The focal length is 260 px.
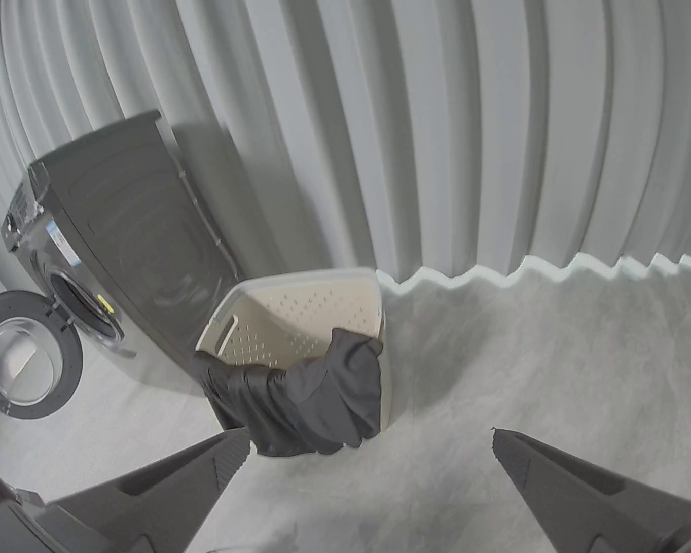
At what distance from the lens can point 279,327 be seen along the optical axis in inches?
28.61

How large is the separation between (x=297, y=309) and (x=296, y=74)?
2.065 ft

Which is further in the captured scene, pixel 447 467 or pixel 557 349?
pixel 557 349

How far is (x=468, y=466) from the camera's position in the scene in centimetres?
47.1

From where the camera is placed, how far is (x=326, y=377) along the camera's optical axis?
0.373 m

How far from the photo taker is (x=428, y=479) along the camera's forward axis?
0.477 meters

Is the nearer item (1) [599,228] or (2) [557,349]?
(2) [557,349]

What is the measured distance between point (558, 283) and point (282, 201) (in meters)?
1.066

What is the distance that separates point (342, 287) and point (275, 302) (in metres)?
0.191

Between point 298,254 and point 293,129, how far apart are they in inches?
17.81

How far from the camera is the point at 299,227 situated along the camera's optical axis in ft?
3.198

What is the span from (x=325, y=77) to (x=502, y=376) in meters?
0.968

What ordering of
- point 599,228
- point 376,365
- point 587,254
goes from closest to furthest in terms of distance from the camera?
point 376,365
point 599,228
point 587,254

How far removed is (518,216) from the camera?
739 mm

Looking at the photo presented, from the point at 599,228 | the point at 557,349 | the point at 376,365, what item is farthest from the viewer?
the point at 599,228

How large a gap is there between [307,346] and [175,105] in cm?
89.0

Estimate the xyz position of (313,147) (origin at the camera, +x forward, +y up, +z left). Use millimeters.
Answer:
(750, 384, 99)

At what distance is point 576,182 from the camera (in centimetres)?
64.0

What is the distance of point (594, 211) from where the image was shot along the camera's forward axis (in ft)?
2.294

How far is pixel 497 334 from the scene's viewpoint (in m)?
0.732

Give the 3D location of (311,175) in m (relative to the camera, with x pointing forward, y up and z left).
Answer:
(0.837, 0.331, 0.112)

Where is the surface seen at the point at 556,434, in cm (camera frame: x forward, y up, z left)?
(45.0, -37.6, -51.0)
